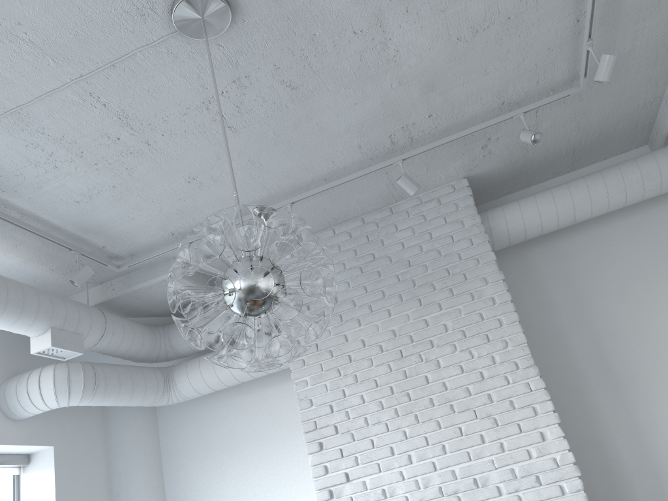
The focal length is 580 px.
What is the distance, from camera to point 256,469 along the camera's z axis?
4698 mm

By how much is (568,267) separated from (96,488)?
4084 mm

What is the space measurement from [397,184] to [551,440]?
196 cm

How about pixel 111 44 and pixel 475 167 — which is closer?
pixel 111 44

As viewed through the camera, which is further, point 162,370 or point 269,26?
point 162,370

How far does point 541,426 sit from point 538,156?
1.93m

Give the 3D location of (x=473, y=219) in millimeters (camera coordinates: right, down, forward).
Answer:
(1003, -223, 4168)

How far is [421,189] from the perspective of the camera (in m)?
4.33

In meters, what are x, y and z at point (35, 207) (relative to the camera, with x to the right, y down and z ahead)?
(-1.75, -0.25, 3.40)

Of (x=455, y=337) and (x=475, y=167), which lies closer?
(x=455, y=337)

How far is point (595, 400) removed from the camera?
160 inches

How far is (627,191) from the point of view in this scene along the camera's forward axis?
4.03 metres

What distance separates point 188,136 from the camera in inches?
124

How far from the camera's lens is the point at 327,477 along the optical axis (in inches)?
154

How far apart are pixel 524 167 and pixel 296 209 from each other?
69.5 inches

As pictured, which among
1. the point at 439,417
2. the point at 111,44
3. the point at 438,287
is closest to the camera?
the point at 111,44

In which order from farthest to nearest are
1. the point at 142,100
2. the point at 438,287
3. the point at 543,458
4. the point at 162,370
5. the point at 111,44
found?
the point at 162,370 > the point at 438,287 > the point at 543,458 > the point at 142,100 > the point at 111,44

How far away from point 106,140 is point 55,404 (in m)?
2.04

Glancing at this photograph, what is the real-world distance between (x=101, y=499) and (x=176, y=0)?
3.95 metres

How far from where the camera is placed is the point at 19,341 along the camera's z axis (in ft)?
14.4

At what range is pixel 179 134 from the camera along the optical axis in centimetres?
312

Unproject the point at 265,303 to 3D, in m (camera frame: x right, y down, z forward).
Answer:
(-0.22, 0.17, 1.84)

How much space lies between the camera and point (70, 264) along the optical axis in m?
4.11
